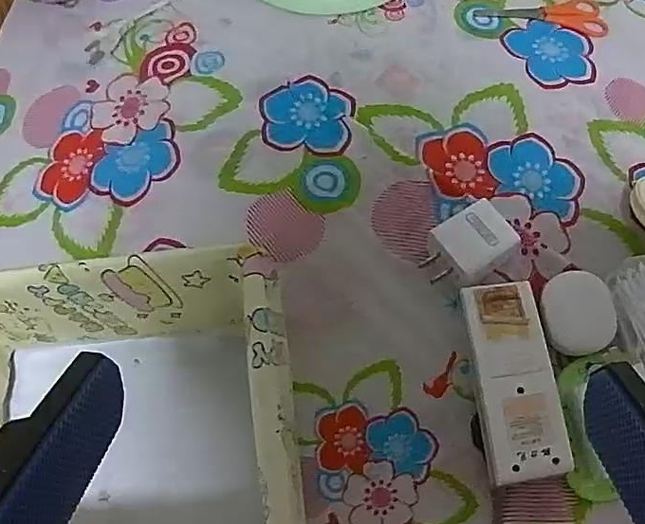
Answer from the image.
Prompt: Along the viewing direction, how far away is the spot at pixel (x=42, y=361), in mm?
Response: 349 mm

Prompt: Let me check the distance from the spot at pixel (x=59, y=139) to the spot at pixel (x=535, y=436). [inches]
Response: 16.3 in

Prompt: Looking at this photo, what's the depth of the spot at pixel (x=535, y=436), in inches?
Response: 11.6 in

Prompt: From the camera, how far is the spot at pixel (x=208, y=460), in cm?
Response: 32.1 cm

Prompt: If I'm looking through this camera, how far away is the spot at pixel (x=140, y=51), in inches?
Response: 19.0 in

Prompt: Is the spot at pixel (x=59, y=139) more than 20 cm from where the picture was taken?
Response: yes

